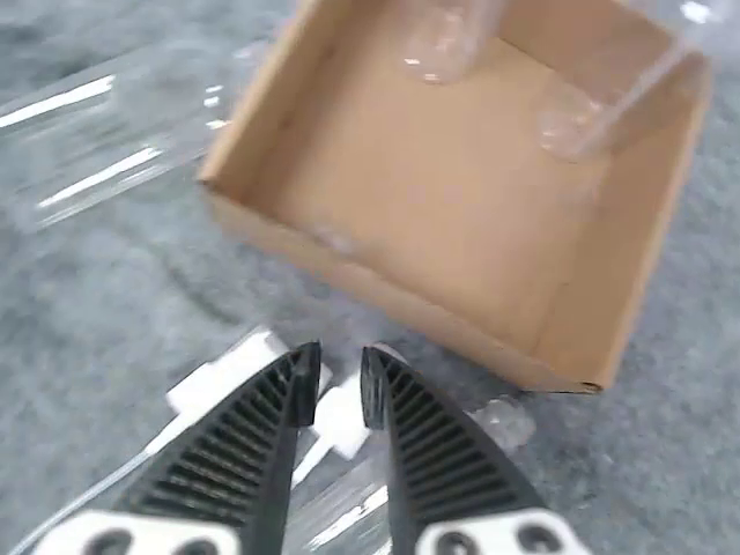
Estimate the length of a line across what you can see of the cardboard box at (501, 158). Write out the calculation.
Real span ≈ 15.4 cm
Endpoints: (280, 41), (660, 243)
Apparent span = √((660 - 280)² + (243 - 41)²) = 430 px
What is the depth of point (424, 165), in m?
0.243
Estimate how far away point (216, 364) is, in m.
0.205
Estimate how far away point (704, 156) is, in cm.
26.9
